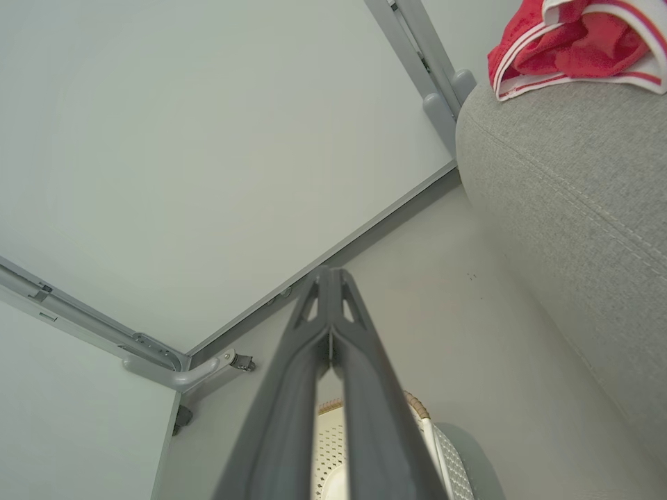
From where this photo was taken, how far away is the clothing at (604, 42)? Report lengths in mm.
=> The depth is 230 millimetres.
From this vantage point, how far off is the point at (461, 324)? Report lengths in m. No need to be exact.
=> Roughly 0.60 metres.
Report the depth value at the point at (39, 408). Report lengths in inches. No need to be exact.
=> 25 inches.
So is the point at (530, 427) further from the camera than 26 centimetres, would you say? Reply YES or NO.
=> YES.
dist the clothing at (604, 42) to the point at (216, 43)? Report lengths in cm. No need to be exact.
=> Roughly 57 centimetres in a straight line.
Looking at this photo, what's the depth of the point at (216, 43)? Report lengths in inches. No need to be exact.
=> Looks like 23 inches.
